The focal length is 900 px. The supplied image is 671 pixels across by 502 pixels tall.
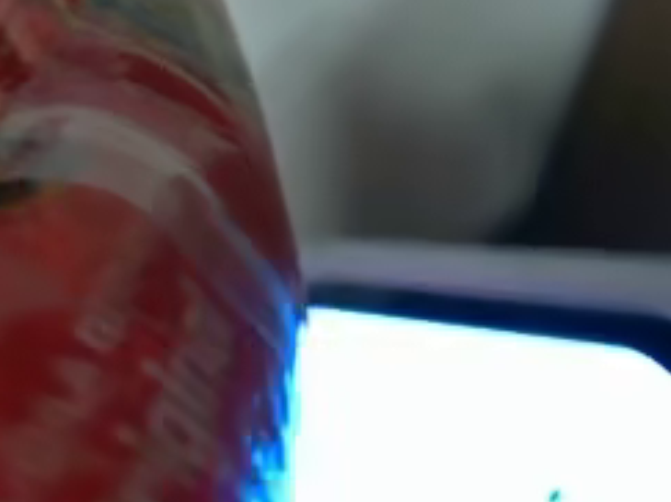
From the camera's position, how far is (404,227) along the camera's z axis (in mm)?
245

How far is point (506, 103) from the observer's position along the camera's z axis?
9.71 inches

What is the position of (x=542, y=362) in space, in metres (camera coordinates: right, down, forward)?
(0.031, 0.018, 0.147)

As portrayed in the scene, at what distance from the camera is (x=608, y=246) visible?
236 millimetres

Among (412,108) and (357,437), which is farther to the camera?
(412,108)

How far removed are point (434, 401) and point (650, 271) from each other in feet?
0.128

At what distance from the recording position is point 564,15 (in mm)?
246

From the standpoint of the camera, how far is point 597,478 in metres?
0.139

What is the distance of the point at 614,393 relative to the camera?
14.0 cm

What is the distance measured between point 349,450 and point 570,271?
0.162 ft

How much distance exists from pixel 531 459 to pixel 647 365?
0.022 meters

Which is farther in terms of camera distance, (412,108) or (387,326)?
(412,108)

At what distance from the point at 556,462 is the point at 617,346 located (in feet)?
0.065

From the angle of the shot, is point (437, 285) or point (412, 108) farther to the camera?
point (412, 108)

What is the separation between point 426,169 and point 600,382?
109mm

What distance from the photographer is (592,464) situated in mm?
140

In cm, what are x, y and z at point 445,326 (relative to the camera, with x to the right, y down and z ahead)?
(1.8, 1.3, 15.7)

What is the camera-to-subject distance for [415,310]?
0.162 metres

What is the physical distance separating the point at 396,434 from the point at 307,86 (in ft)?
0.308

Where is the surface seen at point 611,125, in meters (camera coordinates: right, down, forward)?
(0.067, -0.031, 0.243)

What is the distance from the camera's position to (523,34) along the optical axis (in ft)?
0.791
